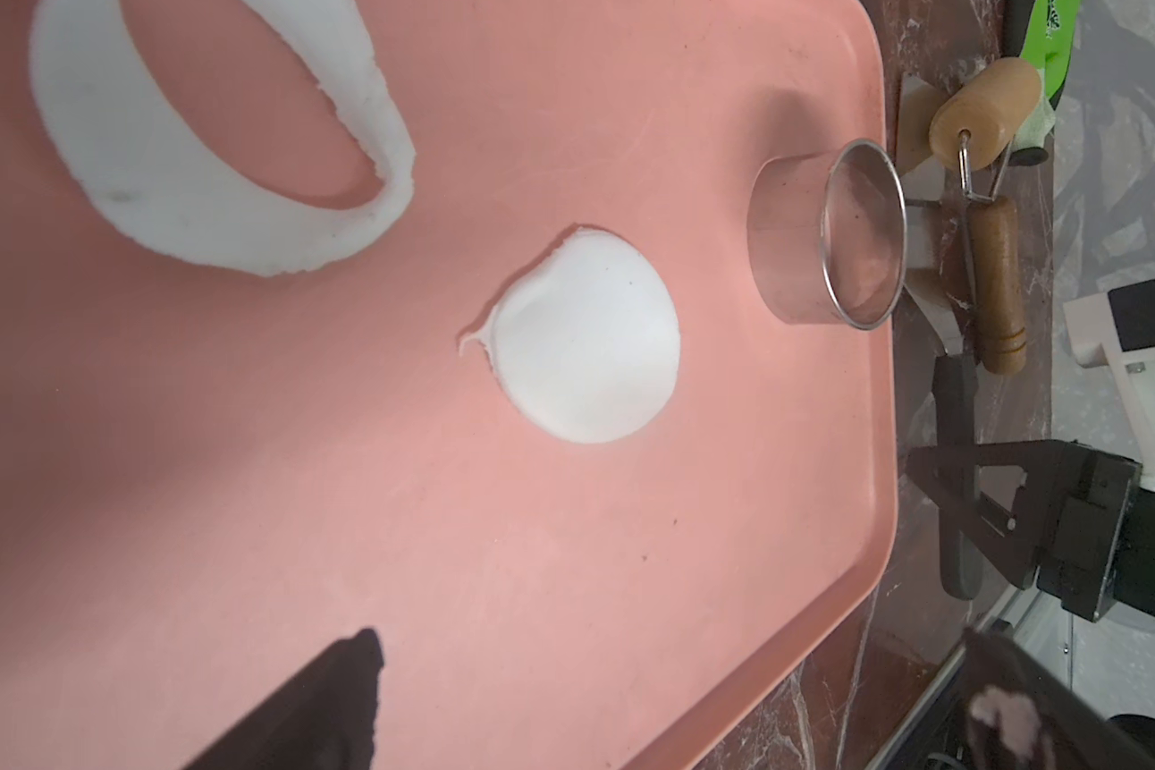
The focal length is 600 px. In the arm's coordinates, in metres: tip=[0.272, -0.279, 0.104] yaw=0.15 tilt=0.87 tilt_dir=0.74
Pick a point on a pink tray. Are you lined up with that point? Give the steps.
Pink tray: at (155, 469)
Going straight down, the gripper lands at: (431, 528)
Error right in the picture ~ -0.055 m
Error up in the picture ~ 0.023 m
Picture right, in the arm's axes = (cos(yaw), sin(yaw)) = (cos(0.15), sin(0.15)) = (0.989, 0.149)
Picture up, in the arm's axes = (-sin(yaw), cos(yaw)) = (-0.149, 0.989)
Move = error right * picture right + error up * picture up = -0.055 * (0.989, 0.149) + 0.023 * (-0.149, 0.989) = (-0.058, 0.015) m
New position = tip + move = (0.272, -0.279) + (-0.058, 0.015) = (0.214, -0.264) m
Length of the move = sqrt((-0.058)**2 + 0.015**2) = 0.060 m
Lined up (within 0.02 m)? 0.060 >= 0.02, so no
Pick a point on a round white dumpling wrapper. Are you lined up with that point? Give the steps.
Round white dumpling wrapper: at (577, 335)
Going straight down, the gripper lands at: (431, 528)
Error right in the picture ~ 0.043 m
Error up in the picture ~ 0.045 m
Picture right, in the arm's axes = (cos(yaw), sin(yaw)) = (cos(0.15), sin(0.15)) = (0.989, 0.149)
Picture up, in the arm's axes = (-sin(yaw), cos(yaw)) = (-0.149, 0.989)
Move = error right * picture right + error up * picture up = 0.043 * (0.989, 0.149) + 0.045 * (-0.149, 0.989) = (0.036, 0.051) m
New position = tip + move = (0.272, -0.279) + (0.036, 0.051) = (0.308, -0.228) m
Length of the move = sqrt(0.036**2 + 0.051**2) = 0.062 m
Lined up (within 0.02 m)? 0.062 >= 0.02, so no
